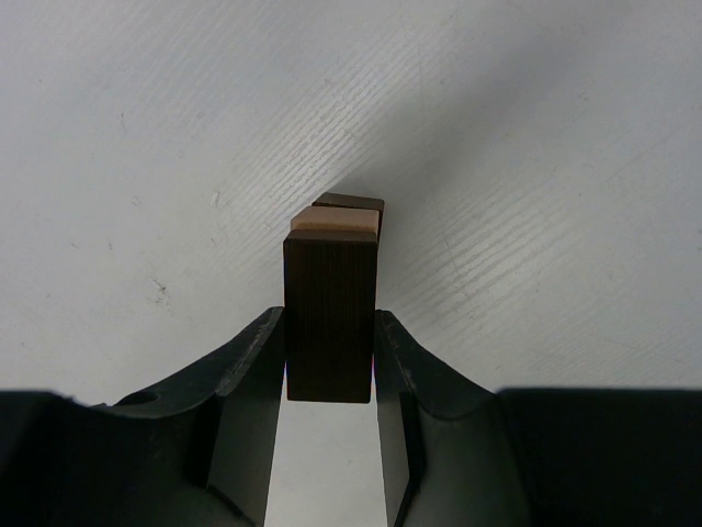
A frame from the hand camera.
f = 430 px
Judge whether the dark brown wood block at pixel (329, 318) lies more than 230 millimetres away from the camera. (yes/no)
Answer: No
Judge whether the tan block at pixel (335, 220) lies more than 200 millimetres away from the camera. (yes/no)
Answer: No
Judge whether point (514, 189) lies more than 300 millimetres away from the camera. (yes/no)
Answer: No
Judge whether point (131, 237) lies more than 400 millimetres away from the camera. (yes/no)
Answer: No
Judge whether point (140, 381) lies more than 600 millimetres away from the camera. (yes/no)
Answer: No
Judge whether point (176, 53) lies more than 500 millimetres away from the camera. (yes/no)
Answer: No
